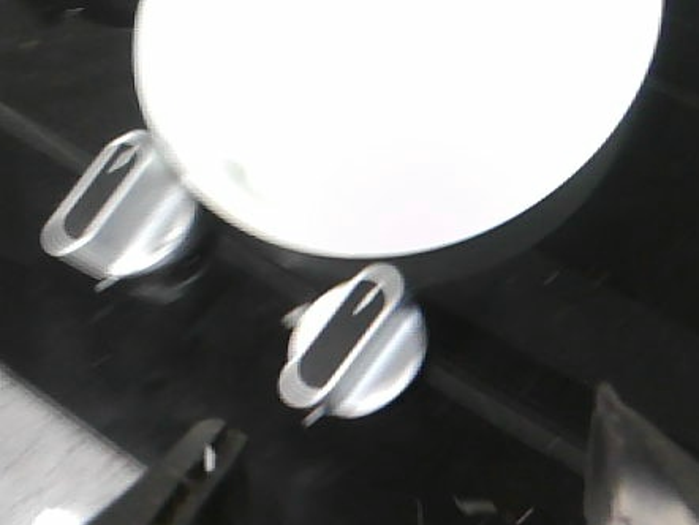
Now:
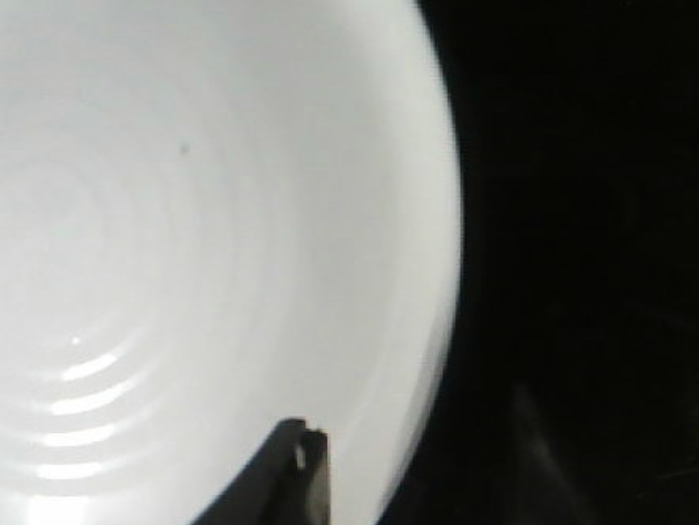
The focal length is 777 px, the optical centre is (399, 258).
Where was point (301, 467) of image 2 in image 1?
on the gripper
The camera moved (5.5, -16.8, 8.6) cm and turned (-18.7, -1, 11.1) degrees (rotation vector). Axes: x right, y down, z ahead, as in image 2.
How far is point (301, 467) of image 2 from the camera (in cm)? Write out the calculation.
Same point in image 1: it moves with the camera, so can't triangulate
Estimated depth ≈ 9.6 cm
